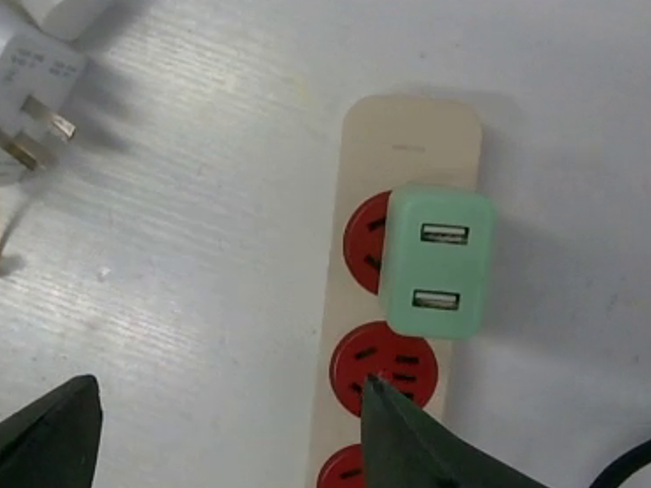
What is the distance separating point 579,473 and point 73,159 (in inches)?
9.21

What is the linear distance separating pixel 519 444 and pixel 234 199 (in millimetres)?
146

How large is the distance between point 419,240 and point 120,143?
0.14 metres

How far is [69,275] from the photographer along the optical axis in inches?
10.87

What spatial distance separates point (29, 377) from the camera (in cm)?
28.1

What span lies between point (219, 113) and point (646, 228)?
0.16 metres

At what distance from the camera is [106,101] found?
26.8 cm

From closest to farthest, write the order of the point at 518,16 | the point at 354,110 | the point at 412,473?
the point at 412,473 → the point at 354,110 → the point at 518,16

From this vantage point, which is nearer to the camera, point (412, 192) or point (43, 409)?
point (43, 409)

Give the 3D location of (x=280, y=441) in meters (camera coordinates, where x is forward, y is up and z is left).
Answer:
(0.278, -0.081, 0.018)

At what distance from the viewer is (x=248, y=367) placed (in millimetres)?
276

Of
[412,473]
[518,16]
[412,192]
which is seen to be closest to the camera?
[412,473]

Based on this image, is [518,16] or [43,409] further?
[518,16]

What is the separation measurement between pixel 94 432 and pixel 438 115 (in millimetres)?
152

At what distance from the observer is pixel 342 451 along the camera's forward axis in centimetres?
24.6

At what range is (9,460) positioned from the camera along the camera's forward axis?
91mm

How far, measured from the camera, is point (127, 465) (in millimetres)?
283

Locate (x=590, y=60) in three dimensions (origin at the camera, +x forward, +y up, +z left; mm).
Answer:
(258, 63, -91)

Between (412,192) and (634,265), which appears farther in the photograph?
(634,265)

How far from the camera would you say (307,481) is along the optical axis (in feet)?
0.82

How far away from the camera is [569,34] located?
258mm

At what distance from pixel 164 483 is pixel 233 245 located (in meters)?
0.11

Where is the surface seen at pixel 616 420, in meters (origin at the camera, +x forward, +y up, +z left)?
(0.270, -0.067, -0.110)
